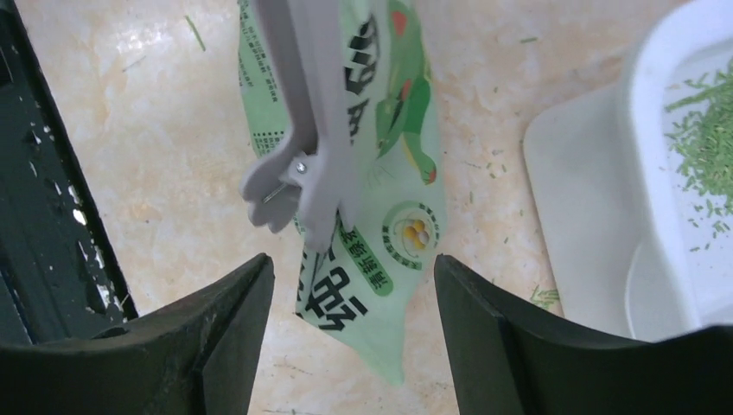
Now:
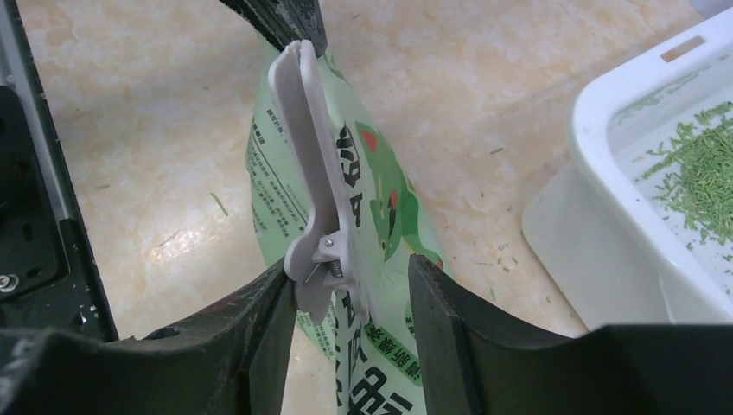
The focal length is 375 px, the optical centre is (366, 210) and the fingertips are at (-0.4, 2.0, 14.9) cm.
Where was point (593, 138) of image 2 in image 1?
[652, 83]
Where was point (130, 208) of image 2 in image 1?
[80, 12]
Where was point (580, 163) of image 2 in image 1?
[623, 109]
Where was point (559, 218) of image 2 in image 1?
[567, 146]
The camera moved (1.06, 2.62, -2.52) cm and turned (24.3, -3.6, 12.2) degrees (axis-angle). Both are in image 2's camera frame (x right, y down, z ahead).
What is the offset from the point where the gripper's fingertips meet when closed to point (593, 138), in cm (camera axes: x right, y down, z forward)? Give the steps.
Same point in image 1: (652, 83)
Lens distortion: small
Corrected for the turn = (652, 83) rotated by (-24.3, 3.6, -12.2) degrees = (649, 186)
Disparity in x = 649 - 593 = 56 px
Pixels from centre = 649 - 366 = 283 px
Depth = (focal length * move right - pixels from centre * move ahead) / disparity = (375 * 1.06 - 283 * (-2.52)) / 56 = (397.5 - (-713.16)) / 56 = 1110.66 / 56 = 19.8 cm
Right of the camera = (x - centre x) * depth / focal length = (593 - 366) * 19.8 / 375 = 12.0 cm
Down from the camera = (y - centre y) * depth / focal length = (138 - 210) * 19.8 / 375 = -3.8 cm
Offset = (right, down, depth) - fingertips = (12.0, -3.8, 19.8) - (-0.4, 2.0, 14.9) = (12.4, -5.8, 4.9) cm
Is that point where the fingertips would close? no
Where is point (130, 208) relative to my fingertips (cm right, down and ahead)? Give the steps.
Same point in image 1: (80, 12)
Lens distortion: small
Corrected for the turn = (80, 12) rotated by (-24.3, 3.6, -12.2) degrees = (123, 242)
Disparity in y = 242 - 208 = 34 px
Pixels from centre = 242 - 210 = 32 px
Depth = (focal length * move down - pixels from centre * move ahead) / disparity = (375 * 2.62 - 32 * (-2.52)) / 34 = (982.5 - (-80.64)) / 34 = 1063.14 / 34 = 31.3 cm
Right of the camera ~ -20.0 cm
Down from the camera ~ -0.1 cm
Offset = (right, down, depth) - fingertips = (-20.0, -0.1, 31.3) - (-0.4, 2.0, 14.9) = (-19.6, -2.1, 16.4) cm
Is that point where the fingertips would close? no
